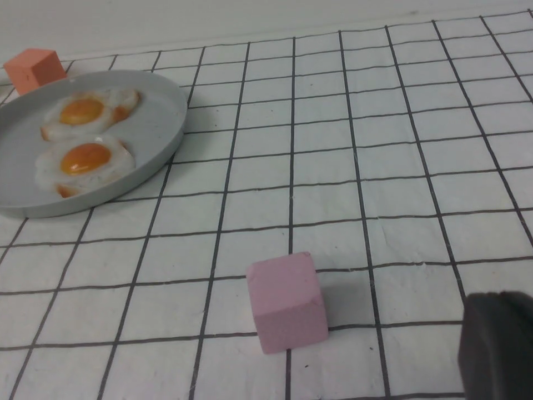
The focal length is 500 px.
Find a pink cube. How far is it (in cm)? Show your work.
Position in the image: (287, 302)
Opposite edges: (276, 258), (297, 347)
Apparent size = √((297 - 276)² + (347 - 258)²) = 91 px
Physical size ≈ 4.7 cm
Distance = focal length · physical size / apparent size = 500 · 4.7 / 91 = 25.8 cm
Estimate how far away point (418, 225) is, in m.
0.320
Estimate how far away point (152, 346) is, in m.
0.275
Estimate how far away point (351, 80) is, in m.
0.462
